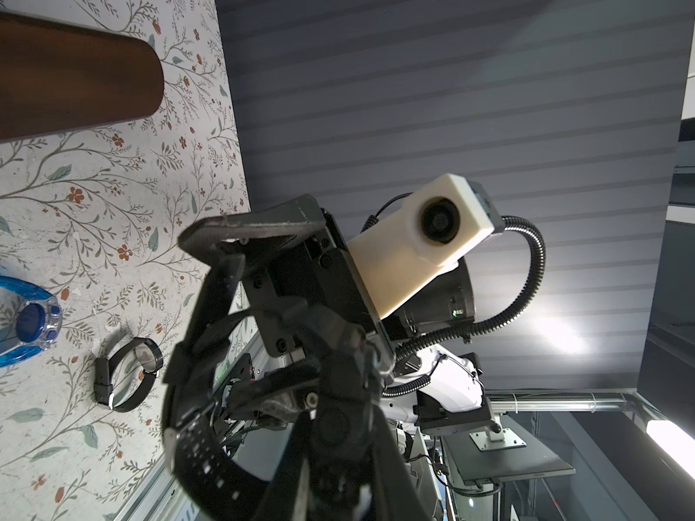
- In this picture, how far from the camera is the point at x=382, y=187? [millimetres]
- About 714 millimetres.
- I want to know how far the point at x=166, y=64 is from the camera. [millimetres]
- About 430 millimetres.
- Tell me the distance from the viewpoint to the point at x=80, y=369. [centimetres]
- About 28 centimetres.
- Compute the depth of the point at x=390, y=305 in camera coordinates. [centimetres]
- About 17 centimetres.
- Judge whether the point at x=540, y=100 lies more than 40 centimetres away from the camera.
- Yes.
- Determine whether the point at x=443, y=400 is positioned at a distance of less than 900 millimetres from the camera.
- Yes.
